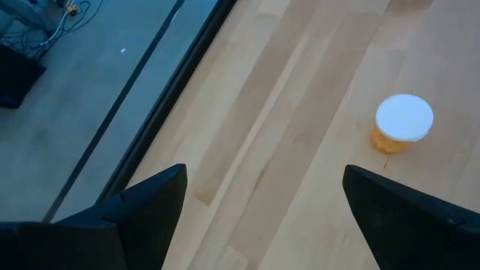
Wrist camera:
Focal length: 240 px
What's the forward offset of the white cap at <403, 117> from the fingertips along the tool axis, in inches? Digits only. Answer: 4.6
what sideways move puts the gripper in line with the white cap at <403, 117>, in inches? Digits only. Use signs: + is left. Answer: -5.4
